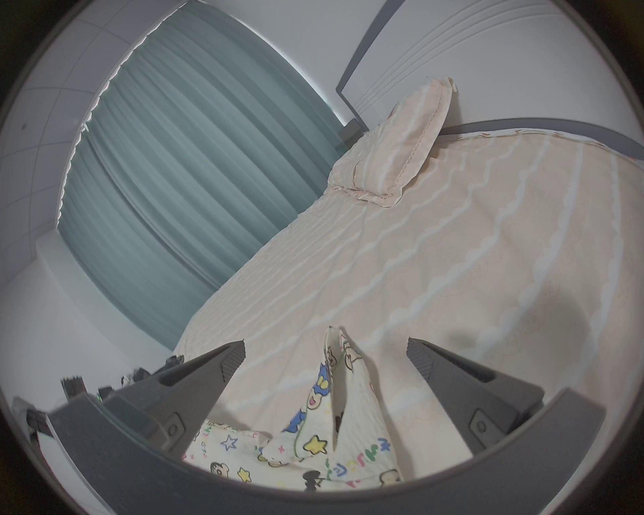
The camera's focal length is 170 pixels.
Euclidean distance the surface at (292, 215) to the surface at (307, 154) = 49.6 centimeters
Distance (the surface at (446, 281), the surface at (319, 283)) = 22.9 centimeters
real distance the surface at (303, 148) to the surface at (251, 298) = 116.6 centimeters
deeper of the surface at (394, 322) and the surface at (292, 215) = the surface at (292, 215)
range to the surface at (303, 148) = 118.9 centimeters
